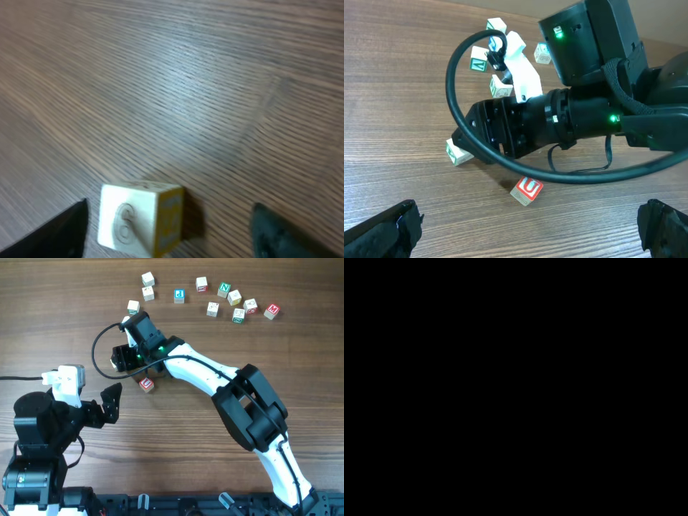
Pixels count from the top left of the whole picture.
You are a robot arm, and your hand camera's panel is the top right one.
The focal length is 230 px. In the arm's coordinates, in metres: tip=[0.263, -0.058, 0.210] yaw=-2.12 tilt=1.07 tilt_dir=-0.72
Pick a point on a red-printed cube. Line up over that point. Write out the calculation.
Red-printed cube: at (527, 190)
Spot straight below the gripper: (473, 257)
Gap right in the picture ~ 0.056 m
Gap up in the picture ~ 0.079 m
Picture right, in the arm's axes = (cos(yaw), sin(yaw)) = (cos(-2.12), sin(-2.12)) = (-0.522, -0.853)
Picture up, in the arm's axes = (-sin(yaw), cos(yaw)) = (0.853, -0.522)
Move = gap right * picture right + gap up * picture up = 0.056 * (-0.522, -0.853) + 0.079 * (0.853, -0.522) = (0.038, -0.089) m
Goal = tip + move = (0.263, -0.058) + (0.038, -0.089) = (0.301, -0.147) m
Length of the move = sqrt(0.038**2 + (-0.089)**2) = 0.097 m
Lined up before the move (within 0.02 m)? 0.097 >= 0.02, so no
